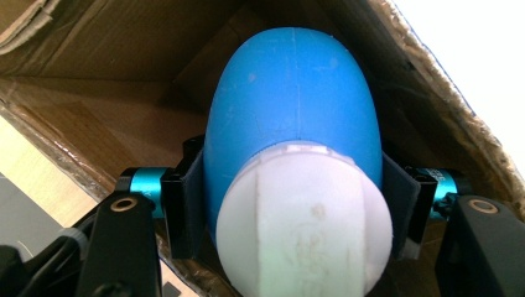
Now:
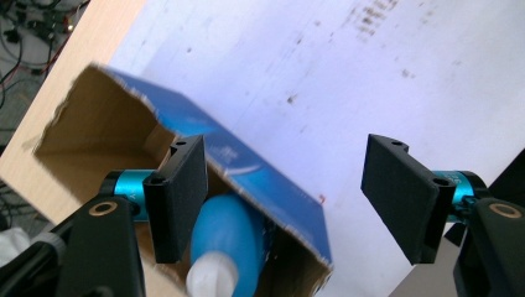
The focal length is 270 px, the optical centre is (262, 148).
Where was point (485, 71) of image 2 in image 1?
out of view
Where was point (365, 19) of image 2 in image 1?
out of view
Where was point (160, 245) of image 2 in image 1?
on the gripper
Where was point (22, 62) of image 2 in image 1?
out of view
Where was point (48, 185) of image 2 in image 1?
out of view
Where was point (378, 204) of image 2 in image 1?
on the gripper
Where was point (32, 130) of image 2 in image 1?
out of view
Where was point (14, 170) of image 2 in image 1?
out of view
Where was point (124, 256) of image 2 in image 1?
on the gripper
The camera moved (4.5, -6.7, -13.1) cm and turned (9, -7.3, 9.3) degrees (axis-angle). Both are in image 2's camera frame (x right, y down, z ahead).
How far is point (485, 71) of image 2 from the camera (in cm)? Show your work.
In image 1: out of view, so can't triangulate
Depth ≈ 31.5 cm
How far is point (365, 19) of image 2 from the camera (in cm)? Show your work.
In image 1: out of view, so can't triangulate
Depth ≈ 33.1 cm
